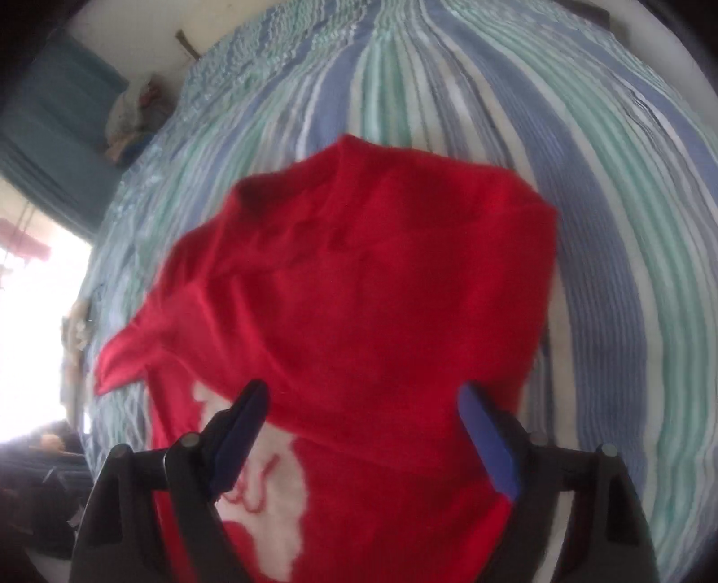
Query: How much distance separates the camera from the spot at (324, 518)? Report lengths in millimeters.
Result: 132
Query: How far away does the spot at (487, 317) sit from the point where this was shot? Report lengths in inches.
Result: 5
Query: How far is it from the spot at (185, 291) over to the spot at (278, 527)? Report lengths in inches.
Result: 9
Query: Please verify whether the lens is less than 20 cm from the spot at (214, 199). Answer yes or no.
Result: No.
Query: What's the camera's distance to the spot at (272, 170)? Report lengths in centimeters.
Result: 26
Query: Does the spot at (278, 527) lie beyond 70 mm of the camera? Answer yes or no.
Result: Yes.
